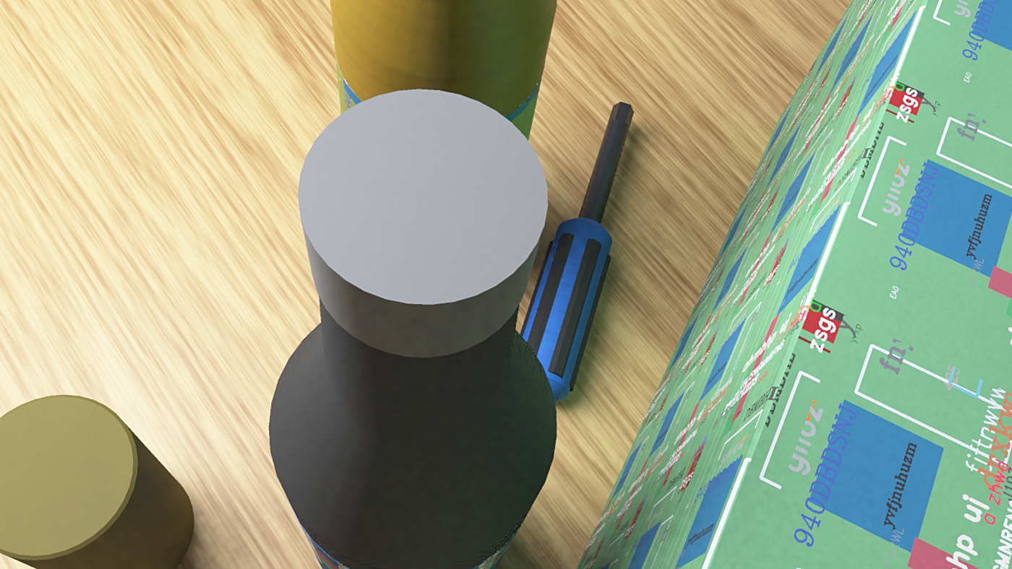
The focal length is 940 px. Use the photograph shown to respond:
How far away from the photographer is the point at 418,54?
0.231 meters

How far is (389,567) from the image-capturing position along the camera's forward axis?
0.188 m

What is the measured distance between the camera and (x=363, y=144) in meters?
0.116

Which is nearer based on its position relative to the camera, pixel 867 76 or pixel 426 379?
pixel 426 379

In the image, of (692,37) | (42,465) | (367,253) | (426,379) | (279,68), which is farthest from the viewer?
(692,37)

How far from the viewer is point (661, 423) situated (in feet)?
0.933

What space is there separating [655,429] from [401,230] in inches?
7.65

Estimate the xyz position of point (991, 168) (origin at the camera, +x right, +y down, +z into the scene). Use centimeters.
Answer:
(8.9, -2.1, 17.4)

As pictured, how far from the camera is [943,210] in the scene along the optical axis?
6.64 inches

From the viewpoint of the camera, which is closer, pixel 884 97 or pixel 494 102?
pixel 884 97

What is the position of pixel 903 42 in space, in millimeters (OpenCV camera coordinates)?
(80, -49, 189)

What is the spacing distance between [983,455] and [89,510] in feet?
0.677

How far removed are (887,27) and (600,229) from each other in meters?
0.150

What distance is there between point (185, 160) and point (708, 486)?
11.01 inches

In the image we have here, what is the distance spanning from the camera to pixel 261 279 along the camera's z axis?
0.357m

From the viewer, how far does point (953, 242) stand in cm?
16.6

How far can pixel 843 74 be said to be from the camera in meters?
0.261
